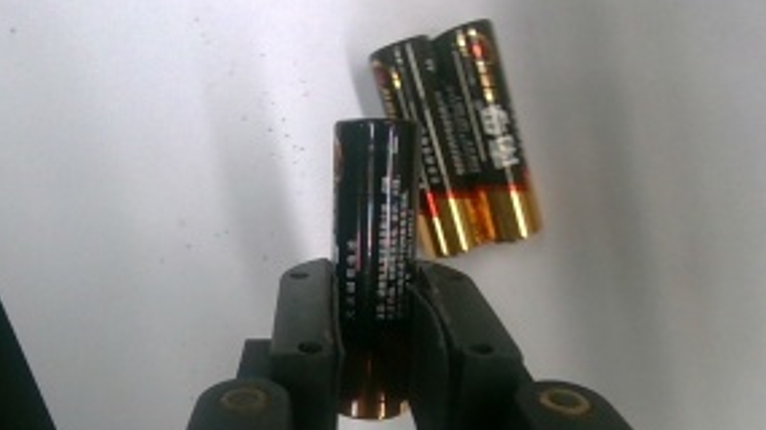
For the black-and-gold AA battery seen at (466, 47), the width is 0.5 in.
